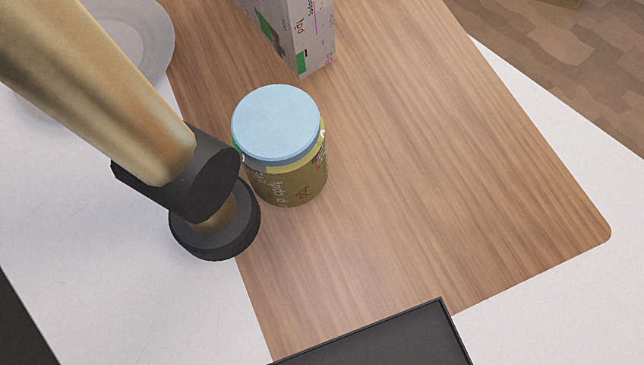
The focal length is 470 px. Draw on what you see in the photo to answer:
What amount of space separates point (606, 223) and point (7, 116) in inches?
27.07

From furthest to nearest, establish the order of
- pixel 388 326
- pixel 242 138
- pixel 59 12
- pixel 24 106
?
pixel 24 106 > pixel 388 326 > pixel 242 138 > pixel 59 12

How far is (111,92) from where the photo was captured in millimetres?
246

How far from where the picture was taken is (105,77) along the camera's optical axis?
0.783 ft

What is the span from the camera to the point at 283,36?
0.53m

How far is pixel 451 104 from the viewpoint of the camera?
547 mm

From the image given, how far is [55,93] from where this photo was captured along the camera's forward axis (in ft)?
0.73

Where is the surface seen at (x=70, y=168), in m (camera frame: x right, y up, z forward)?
(-0.288, 0.016, 0.542)

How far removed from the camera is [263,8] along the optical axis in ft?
1.75

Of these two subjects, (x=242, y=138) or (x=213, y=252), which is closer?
(x=242, y=138)

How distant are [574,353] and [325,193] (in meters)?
0.28

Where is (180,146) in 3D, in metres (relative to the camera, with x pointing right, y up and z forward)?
(-0.097, 0.025, 0.326)

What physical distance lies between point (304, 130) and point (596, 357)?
33.4 cm

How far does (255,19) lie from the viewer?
590 millimetres

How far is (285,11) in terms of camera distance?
479 millimetres

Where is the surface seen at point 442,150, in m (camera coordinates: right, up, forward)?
(0.133, 0.035, 0.523)

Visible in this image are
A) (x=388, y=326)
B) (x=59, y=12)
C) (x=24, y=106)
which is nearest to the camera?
(x=59, y=12)

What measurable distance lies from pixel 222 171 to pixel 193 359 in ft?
0.65

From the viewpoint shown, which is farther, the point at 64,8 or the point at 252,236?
the point at 252,236

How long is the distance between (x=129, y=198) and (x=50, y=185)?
96mm

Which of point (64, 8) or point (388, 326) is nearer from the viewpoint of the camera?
point (64, 8)

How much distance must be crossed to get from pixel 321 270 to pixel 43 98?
0.31 meters

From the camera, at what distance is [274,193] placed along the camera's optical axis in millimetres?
467
